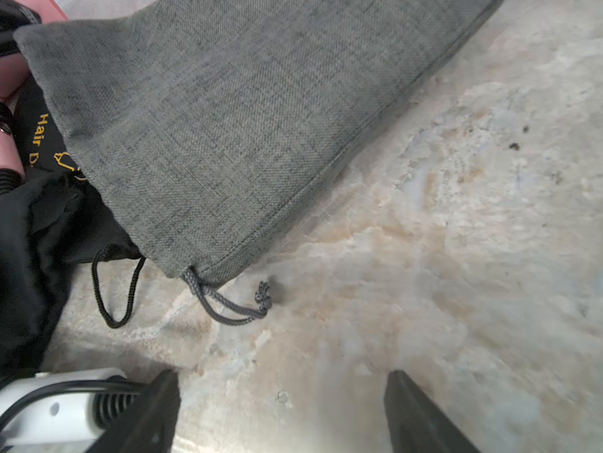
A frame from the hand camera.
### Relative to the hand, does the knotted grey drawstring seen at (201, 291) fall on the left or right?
left

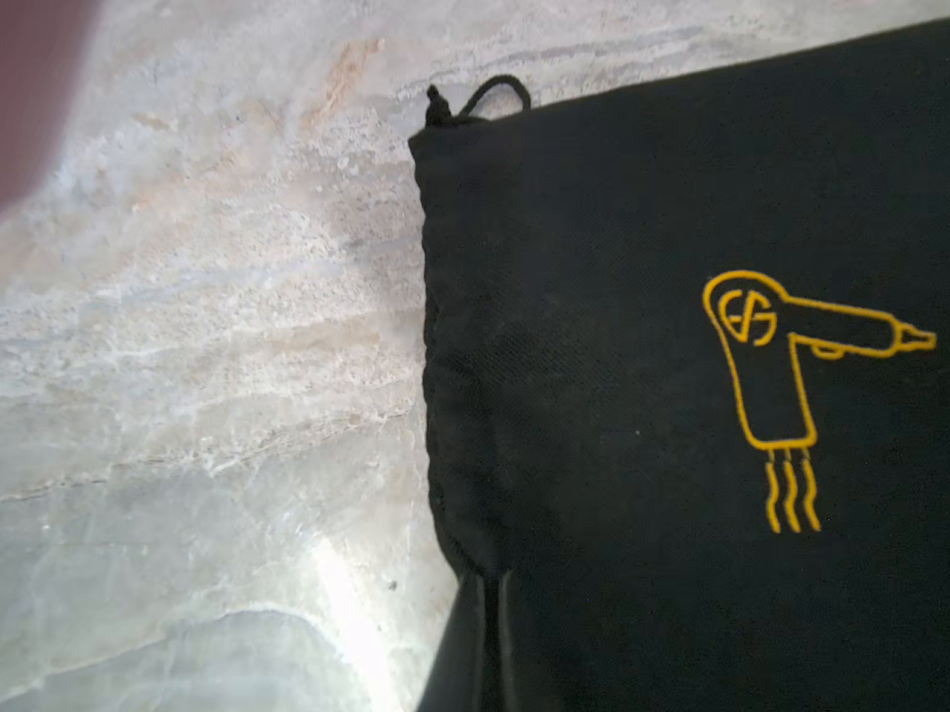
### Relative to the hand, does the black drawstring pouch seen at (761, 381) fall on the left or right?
right

